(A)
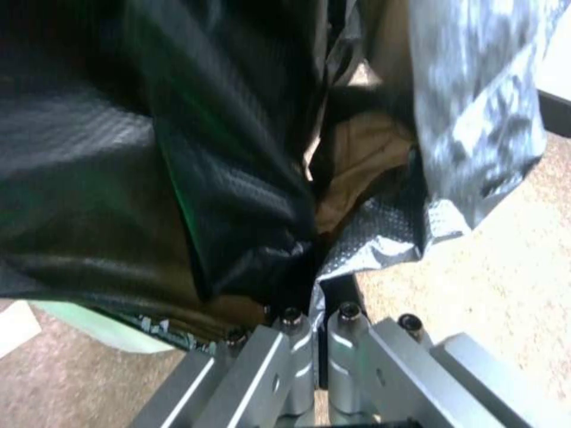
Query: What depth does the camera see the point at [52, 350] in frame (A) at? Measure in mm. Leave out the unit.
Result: 289
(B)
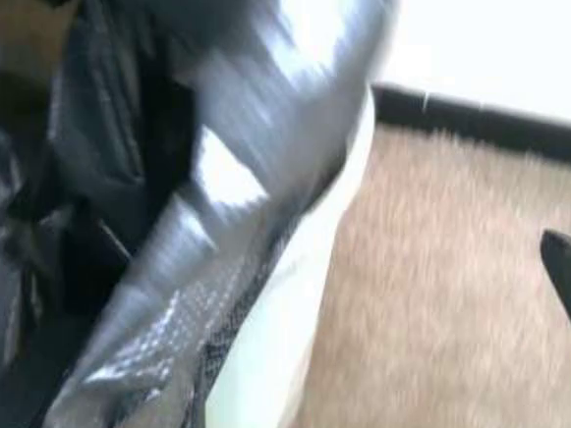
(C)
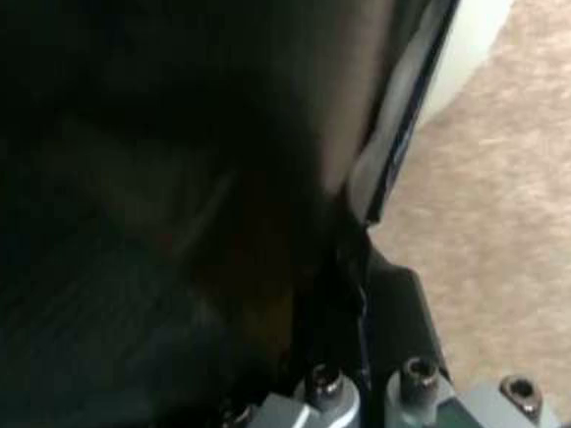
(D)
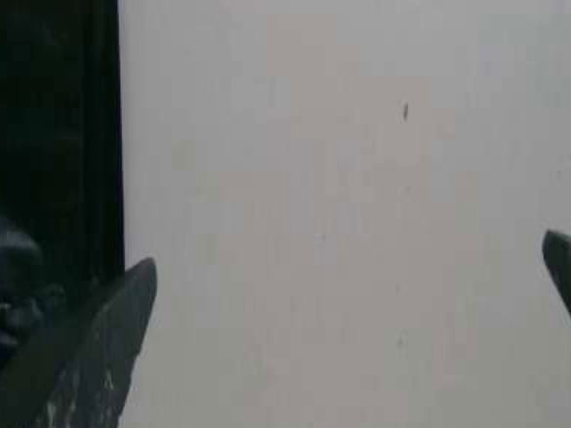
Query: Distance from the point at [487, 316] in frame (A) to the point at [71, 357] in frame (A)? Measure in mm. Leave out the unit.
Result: 496
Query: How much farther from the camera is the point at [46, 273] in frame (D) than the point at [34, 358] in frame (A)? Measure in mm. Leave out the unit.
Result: 94
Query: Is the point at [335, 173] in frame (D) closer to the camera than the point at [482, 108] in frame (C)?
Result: No.
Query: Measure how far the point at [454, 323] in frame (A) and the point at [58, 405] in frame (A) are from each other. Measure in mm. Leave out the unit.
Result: 446
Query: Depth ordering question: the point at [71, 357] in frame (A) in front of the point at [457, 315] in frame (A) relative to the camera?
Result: Yes.
